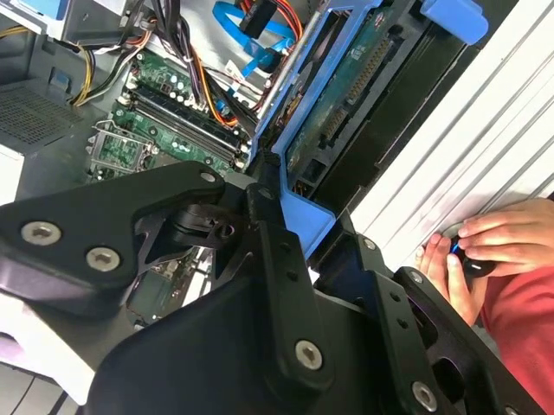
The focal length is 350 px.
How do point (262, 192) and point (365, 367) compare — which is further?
point (262, 192)

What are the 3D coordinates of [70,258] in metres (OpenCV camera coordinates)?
(-0.037, 0.009, 0.062)

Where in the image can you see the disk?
(346, 86)

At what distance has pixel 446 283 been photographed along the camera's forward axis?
46.6 centimetres

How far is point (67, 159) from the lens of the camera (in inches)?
14.67

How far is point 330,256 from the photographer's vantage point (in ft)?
0.433

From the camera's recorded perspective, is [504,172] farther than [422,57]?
Yes

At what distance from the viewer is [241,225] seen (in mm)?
111

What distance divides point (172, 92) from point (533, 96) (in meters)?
0.419

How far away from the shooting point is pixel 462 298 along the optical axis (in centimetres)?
45.8

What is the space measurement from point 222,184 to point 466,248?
432 mm

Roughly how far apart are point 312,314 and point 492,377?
53mm

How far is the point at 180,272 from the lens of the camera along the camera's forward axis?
48.4 cm

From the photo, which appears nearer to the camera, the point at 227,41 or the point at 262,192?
the point at 262,192

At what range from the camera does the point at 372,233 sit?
1.622 ft

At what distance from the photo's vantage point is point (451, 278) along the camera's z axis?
1.482ft

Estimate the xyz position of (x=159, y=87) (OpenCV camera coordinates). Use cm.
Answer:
(-13.2, -13.6, 39.2)

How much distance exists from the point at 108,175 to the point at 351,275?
1.347 ft
